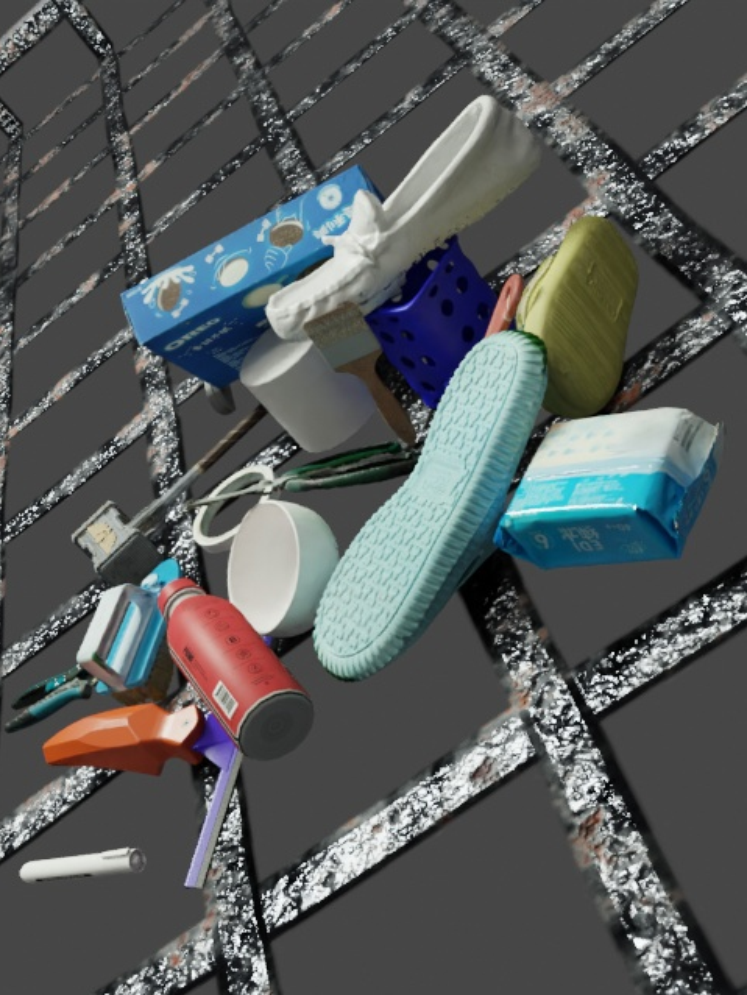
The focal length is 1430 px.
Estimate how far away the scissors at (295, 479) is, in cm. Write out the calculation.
Opposite edges: (200, 499), (419, 455)
True size across the view ≈ 17.1 cm
Size in pixels = √((419 - 200)² + (499 - 455)²) = 223 px
Depth = focal length · true size / size in pixels = 1430 · 17.1 / 223 = 109.7 cm
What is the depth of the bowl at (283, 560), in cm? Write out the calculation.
Opposite edges: (282, 500), (282, 638)
True size across the view ≈ 10.6 cm
Size in pixels = 638 - 500 = 138 px
Depth = focal length · true size / size in pixels = 1430 · 10.6 / 138 = 109.8 cm
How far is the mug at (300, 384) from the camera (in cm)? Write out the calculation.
Opposite edges: (256, 340), (353, 437)
True size across the view ≈ 12.1 cm
Size in pixels = √((353 - 256)² + (437 - 340)²) = 137 px
Depth = focal length · true size / size in pixels = 1430 · 12.1 / 137 = 126.3 cm
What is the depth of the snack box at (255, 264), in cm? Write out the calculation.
Opposite edges: (130, 326), (375, 190)
True size across the view ≈ 25.1 cm
Size in pixels = √((375 - 130)² + (326 - 190)²) = 280 px
Depth = focal length · true size / size in pixels = 1430 · 25.1 / 280 = 128.2 cm
